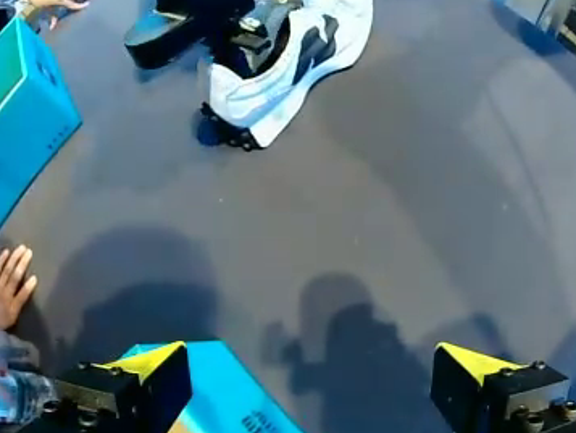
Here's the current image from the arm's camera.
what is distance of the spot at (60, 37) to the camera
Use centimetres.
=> around 60.2 cm
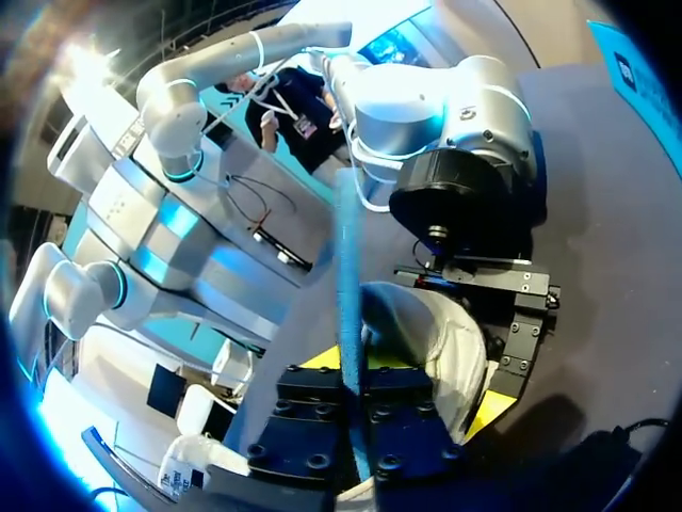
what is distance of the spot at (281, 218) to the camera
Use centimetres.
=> around 218.2 cm
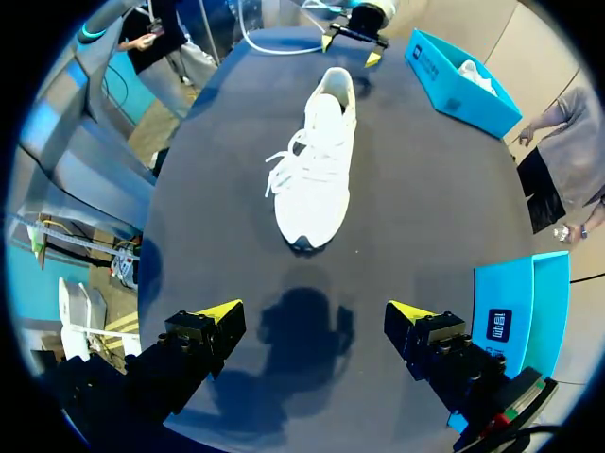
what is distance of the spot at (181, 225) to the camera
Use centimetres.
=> around 29.2 cm
